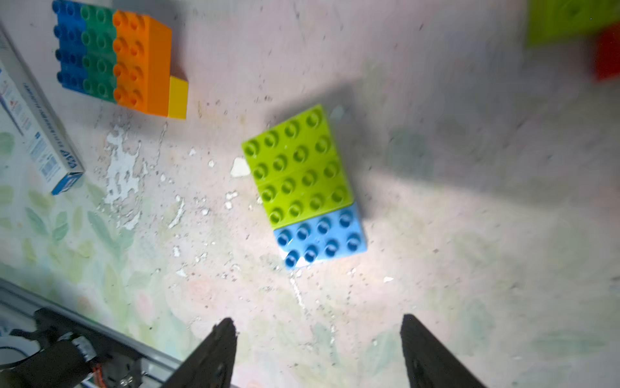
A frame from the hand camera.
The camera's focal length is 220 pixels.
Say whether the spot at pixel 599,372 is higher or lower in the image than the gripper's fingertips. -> Lower
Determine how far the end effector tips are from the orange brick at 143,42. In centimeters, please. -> 21.8 centimeters
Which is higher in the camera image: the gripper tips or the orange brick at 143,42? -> The orange brick at 143,42
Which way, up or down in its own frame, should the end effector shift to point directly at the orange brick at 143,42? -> Up
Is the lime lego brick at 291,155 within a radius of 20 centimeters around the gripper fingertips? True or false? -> True
